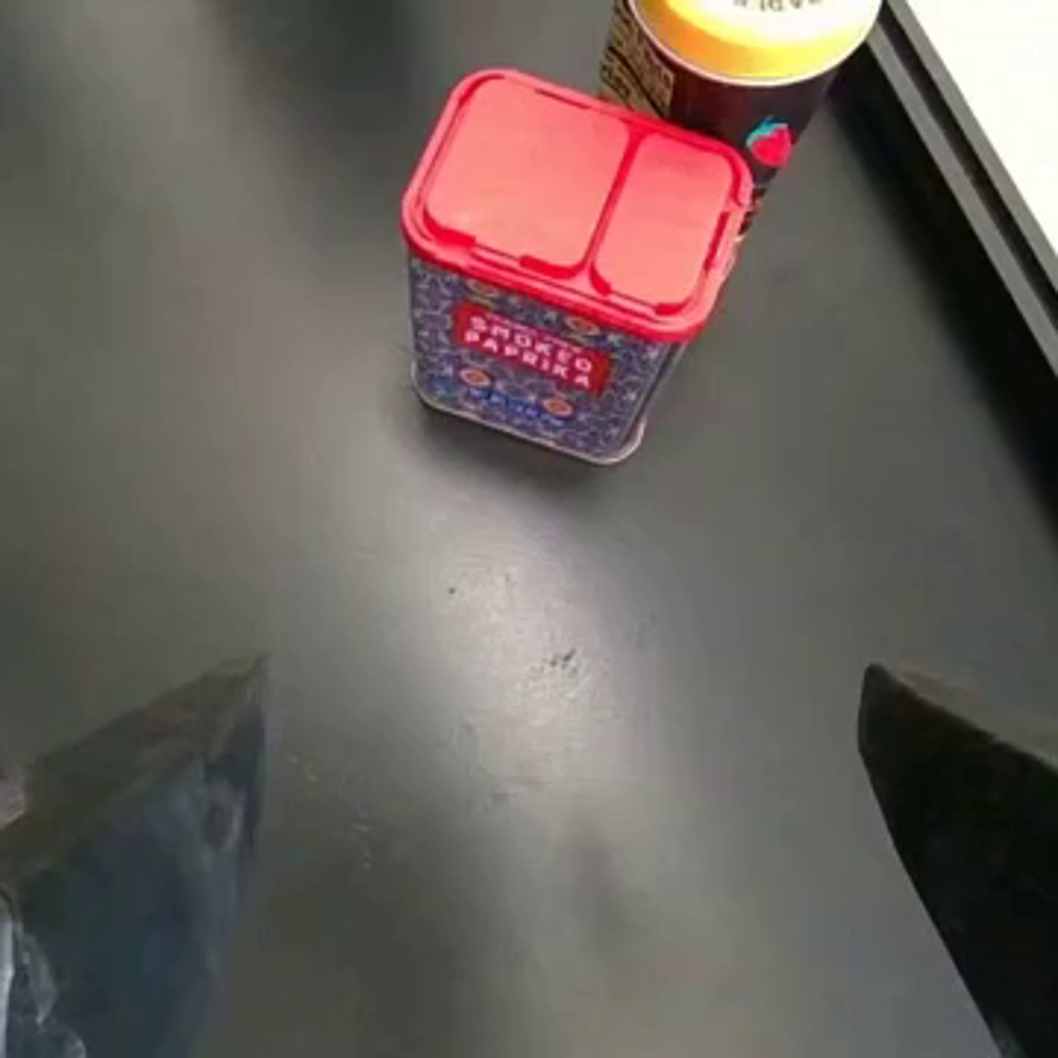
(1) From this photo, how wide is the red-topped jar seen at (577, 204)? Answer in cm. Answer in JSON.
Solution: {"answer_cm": 6.4}
